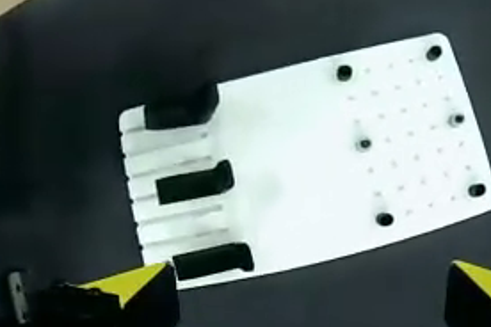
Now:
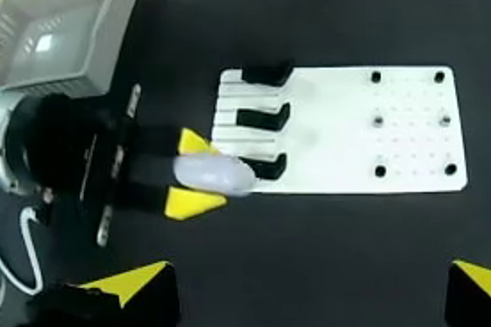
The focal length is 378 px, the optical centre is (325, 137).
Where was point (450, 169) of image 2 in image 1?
[477, 190]
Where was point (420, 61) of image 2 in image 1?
[400, 33]
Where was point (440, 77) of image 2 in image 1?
[435, 52]
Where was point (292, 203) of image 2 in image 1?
[279, 286]
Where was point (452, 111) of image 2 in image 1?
[461, 100]
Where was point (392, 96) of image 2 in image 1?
[374, 97]
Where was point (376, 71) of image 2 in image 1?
[342, 64]
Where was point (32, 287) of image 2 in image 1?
out of view
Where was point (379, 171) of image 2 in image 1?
[383, 219]
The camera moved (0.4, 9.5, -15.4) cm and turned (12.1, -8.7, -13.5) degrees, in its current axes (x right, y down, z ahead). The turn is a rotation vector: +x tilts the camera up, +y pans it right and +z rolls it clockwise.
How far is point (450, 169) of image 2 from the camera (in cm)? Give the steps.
Match in image 1: (477, 190)
Lens distortion: too large to triangulate
Depth by eye: about 39.8 cm
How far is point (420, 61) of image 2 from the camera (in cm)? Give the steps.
Match in image 1: (400, 33)
Lens distortion: small
Corrected for the turn = (400, 33) rotated by (-12.1, 8.7, 13.5) degrees = (472, 139)
Disparity in y = 139 - 61 = 78 px
Pixels from centre = 139 - 137 = 2 px
Depth = (focal length * move down - pixels from centre * move ahead) / disparity = (378 * 9.5 - 2 * (-15.4)) / 78 = (3591 - (-30.8)) / 78 = 3621.8 / 78 = 46.4 cm
